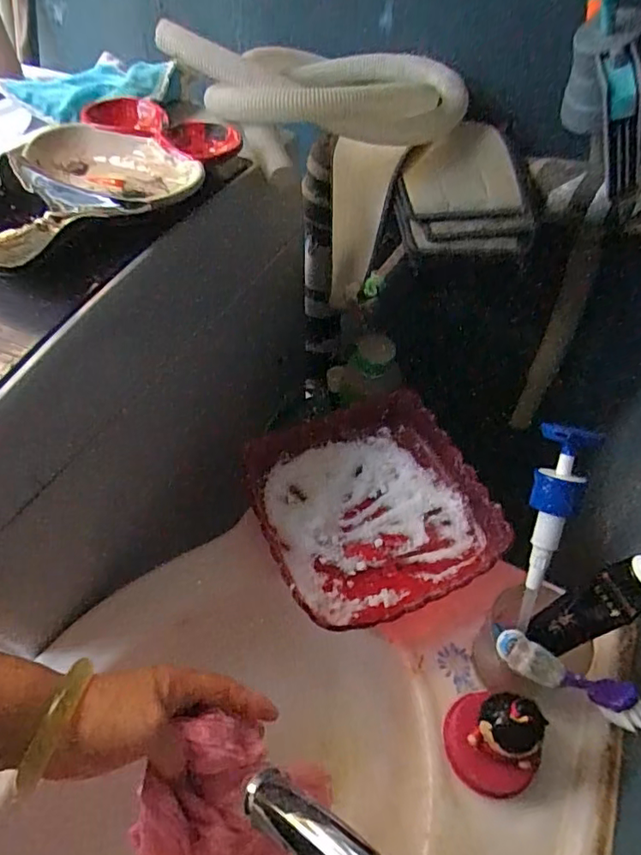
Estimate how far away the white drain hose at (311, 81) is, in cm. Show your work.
Opposite edges: (157, 49), (467, 91)
Actual span ~ 33.0 cm
Span in pixels = sqrt((467 - 157)**2 + (91 - 49)**2) = 313 px
Focal length ~ 540 px
Depth = focal length * actual span / span in pixels = 540 * 33.0 / 313 = 56.9 cm
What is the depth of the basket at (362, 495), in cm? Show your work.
Opposite edges: (272, 557), (471, 466)
Actual span ~ 20.5 cm
Span in pixels = sqrt((471 - 272)**2 + (557 - 466)**2) = 219 px
Depth = focal length * actual span / span in pixels = 540 * 20.5 / 219 = 50.5 cm
